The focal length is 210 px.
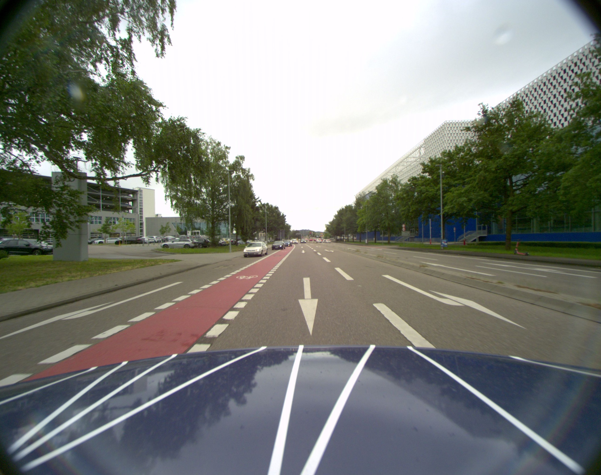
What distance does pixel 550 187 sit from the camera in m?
20.2

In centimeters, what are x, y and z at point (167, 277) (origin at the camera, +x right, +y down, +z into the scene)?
(-631, 177, 994)

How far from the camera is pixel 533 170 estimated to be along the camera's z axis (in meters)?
20.1

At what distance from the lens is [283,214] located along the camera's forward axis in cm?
7235

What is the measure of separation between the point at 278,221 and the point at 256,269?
57.4 metres

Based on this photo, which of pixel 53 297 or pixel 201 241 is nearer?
pixel 53 297

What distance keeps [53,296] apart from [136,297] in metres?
2.33

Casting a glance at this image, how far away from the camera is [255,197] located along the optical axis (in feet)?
145

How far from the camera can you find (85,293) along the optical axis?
687 cm

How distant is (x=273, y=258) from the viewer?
61.9 feet

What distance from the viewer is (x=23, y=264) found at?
11284 mm

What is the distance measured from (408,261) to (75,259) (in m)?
21.2

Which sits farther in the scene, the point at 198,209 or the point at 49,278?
the point at 198,209

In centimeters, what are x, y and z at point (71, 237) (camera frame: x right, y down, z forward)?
(-1438, -14, 1317)

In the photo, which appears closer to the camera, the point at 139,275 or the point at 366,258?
the point at 139,275

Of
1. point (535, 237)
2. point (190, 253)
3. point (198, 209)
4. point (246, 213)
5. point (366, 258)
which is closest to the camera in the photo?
point (366, 258)

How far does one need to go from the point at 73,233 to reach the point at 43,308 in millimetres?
11149

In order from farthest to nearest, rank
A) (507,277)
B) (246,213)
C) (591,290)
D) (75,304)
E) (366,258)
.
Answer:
(246,213), (366,258), (507,277), (591,290), (75,304)

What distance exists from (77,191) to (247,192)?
1728 centimetres

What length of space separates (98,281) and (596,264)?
2422 cm

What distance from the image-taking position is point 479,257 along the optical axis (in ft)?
56.4

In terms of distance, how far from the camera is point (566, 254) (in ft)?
55.0

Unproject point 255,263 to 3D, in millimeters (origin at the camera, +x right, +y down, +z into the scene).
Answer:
(-3320, 1679, 15284)
